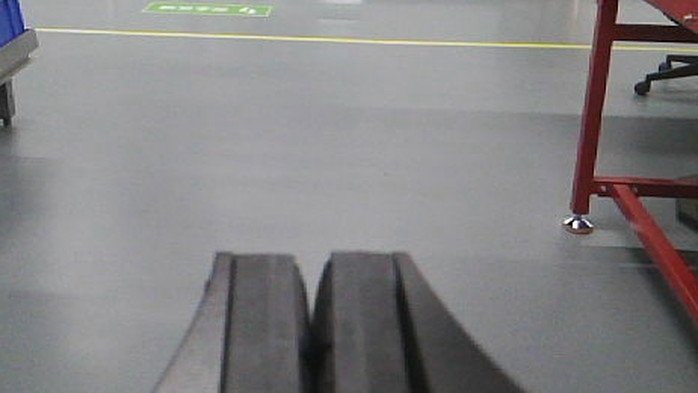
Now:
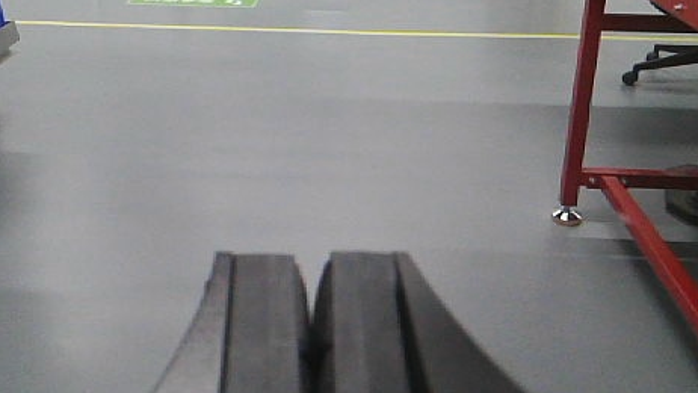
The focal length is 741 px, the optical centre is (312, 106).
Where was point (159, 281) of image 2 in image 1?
[173, 284]
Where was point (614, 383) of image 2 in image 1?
[623, 389]
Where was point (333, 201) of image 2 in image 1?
[345, 208]
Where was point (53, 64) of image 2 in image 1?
[70, 70]
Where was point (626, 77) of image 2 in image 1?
[638, 87]
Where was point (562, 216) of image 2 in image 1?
[573, 224]
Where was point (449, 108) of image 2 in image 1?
[461, 116]
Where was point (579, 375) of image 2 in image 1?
[588, 381]
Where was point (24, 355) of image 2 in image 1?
[42, 355]
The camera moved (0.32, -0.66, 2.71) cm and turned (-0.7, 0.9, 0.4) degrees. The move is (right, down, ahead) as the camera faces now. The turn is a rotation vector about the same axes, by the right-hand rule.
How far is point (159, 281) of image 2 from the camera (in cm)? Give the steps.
Match in image 1: (173, 284)
Lens distortion: small
Without the rotation = (173, 284) rotated by (0.7, -0.9, -0.4) degrees = (163, 276)
Parallax in y = 276 - 281 = -5 px, too small to triangulate
Depth by eye ~ 172.5 cm
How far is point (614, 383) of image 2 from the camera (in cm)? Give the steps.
Match in image 1: (623, 389)
Lens distortion: small
Without the rotation = (623, 389) rotated by (0.7, -0.9, -0.4) degrees = (610, 375)
Parallax in y = 375 - 383 = -8 px, too small to triangulate
Depth by eye ~ 141.6 cm
